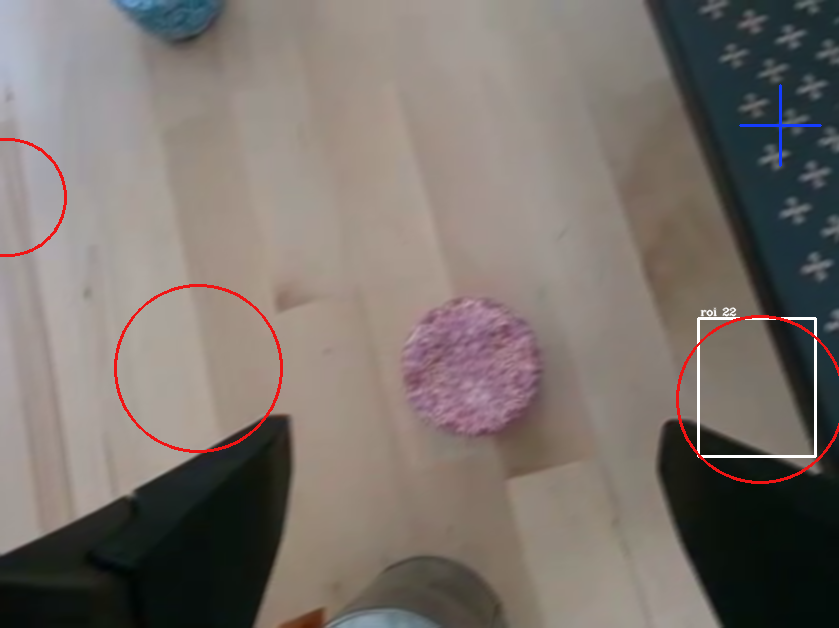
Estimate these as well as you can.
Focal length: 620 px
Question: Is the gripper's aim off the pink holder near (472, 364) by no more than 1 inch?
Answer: nope

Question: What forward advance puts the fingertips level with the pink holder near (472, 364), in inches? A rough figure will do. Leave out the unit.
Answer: 6

